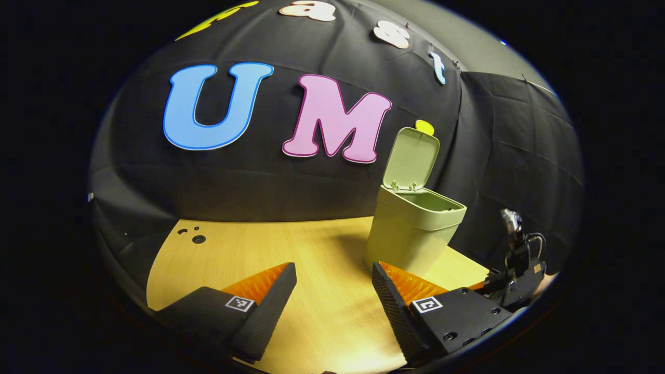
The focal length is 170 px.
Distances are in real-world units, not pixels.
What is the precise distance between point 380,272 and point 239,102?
49.7cm

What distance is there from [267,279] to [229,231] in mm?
527

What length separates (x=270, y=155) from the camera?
457 mm

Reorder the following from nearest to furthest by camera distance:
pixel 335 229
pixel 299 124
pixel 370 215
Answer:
pixel 299 124
pixel 335 229
pixel 370 215

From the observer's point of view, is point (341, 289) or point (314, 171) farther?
point (314, 171)

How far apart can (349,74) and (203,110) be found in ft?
1.50

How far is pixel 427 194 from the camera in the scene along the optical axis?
47.6 cm

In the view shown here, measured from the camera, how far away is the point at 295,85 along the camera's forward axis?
374mm

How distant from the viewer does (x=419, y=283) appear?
0.09 m

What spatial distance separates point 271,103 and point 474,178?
1.09 metres

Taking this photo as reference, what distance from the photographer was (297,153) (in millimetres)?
486

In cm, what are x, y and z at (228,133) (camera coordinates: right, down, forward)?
(-27.9, -18.0, 36.1)

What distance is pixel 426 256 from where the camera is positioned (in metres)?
0.34

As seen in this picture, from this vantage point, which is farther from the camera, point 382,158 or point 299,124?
point 382,158

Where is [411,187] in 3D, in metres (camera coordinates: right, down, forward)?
(0.243, -0.019, 0.474)

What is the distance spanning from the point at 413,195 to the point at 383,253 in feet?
0.74

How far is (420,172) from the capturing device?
465 mm

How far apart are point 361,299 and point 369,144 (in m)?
0.56

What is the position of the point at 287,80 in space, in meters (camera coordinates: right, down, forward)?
(-0.126, -0.357, 0.357)

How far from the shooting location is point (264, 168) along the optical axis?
47.3cm

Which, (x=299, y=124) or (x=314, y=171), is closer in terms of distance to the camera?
(x=299, y=124)

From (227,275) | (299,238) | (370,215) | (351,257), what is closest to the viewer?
(227,275)

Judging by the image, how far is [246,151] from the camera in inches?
16.54
